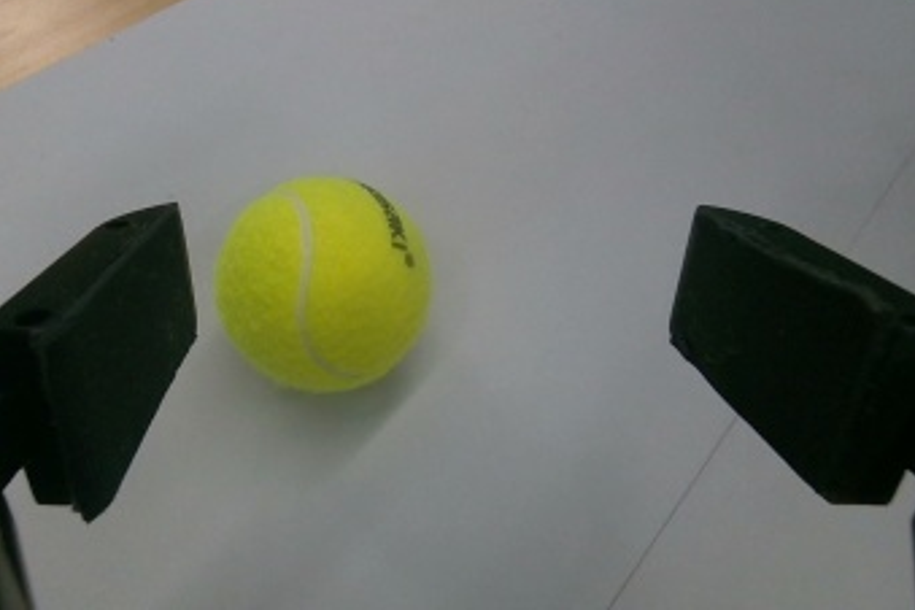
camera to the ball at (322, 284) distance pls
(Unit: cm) 15.5 centimeters
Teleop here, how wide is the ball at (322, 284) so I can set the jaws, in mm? 60 millimeters
